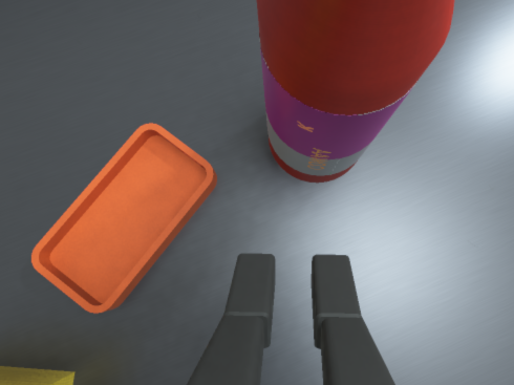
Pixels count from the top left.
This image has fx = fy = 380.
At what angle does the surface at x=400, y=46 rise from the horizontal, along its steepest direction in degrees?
~71 deg
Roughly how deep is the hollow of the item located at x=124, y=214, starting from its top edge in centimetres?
~0.8 cm
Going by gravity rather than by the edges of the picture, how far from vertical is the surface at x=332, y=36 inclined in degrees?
~20 deg
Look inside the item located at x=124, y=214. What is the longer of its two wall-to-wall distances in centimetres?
~7.3 cm
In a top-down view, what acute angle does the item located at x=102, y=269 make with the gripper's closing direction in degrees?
~54 deg
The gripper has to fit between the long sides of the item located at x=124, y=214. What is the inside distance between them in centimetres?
~3.5 cm
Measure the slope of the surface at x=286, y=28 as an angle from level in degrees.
~71 deg
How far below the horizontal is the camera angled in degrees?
~79 deg
